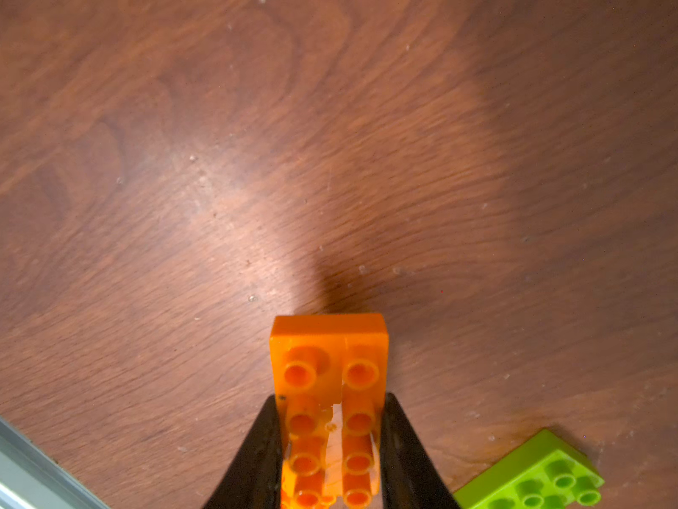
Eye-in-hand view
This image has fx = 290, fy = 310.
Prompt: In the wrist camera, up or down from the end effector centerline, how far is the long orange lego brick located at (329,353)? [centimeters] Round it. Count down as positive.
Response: -3

